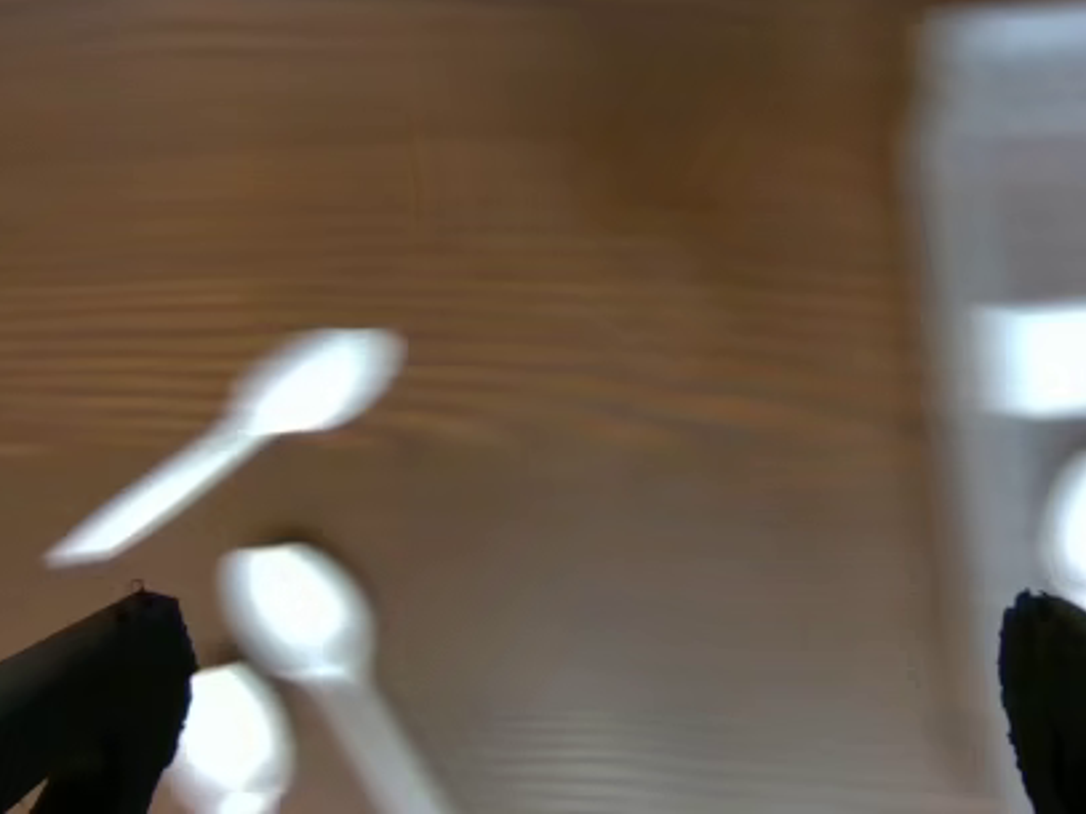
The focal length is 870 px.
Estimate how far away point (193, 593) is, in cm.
38.8
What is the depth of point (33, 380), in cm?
41.2
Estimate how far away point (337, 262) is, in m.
0.405
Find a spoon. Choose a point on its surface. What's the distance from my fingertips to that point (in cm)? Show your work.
Where the fingertips would meet: pixel (577, 641), depth: about 9.5 cm
Spoon: pixel (321, 377), depth: about 39.5 cm
Ahead = object depth - fingertip depth = 39.5 - 9.5 = 30.0 cm
Right of the fingertips: about -11.9 cm
Down from the fingertips: about -1.4 cm
Straight-line distance = sqrt(ahead^2 + right^2 + down^2) = sqrt(30.0^2 + (-11.9)^2 + (-1.4)^2) = 32.3 cm
